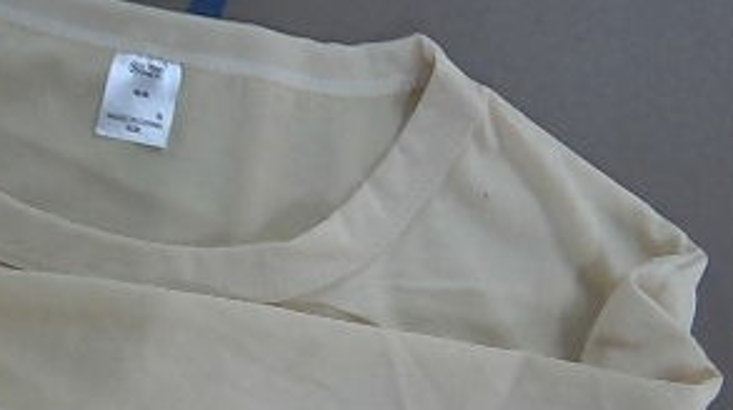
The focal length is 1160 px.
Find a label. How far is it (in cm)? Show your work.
Position in the image: (143, 83)
Endpoints: (131, 140), (147, 59)
Apparent span = √((147 - 131)² + (140 - 59)²) = 83 px
Actual span ≈ 2.4 cm
Depth = focal length × actual span / apparent span = 1160 × 2.4 / 83 = 33.5 cm
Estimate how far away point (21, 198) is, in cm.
33.2
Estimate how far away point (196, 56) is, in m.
0.345
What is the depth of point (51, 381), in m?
0.322
